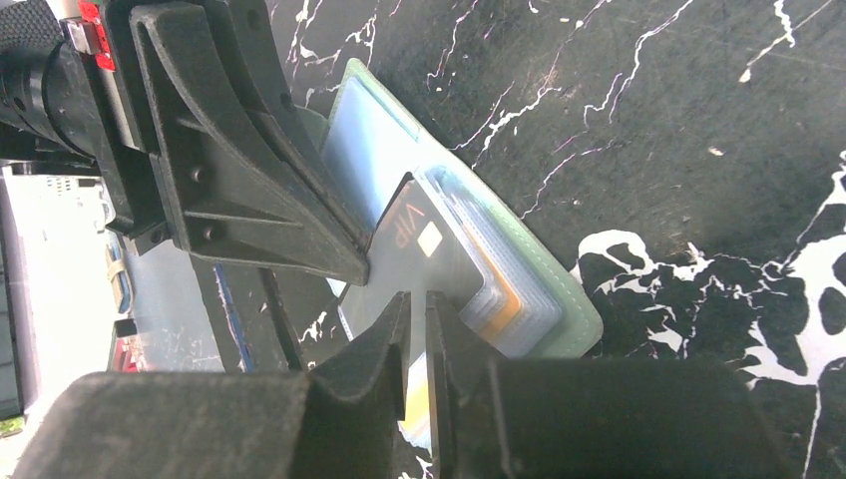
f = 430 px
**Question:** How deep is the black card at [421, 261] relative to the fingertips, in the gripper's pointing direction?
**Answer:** Approx. 0.6 inches.

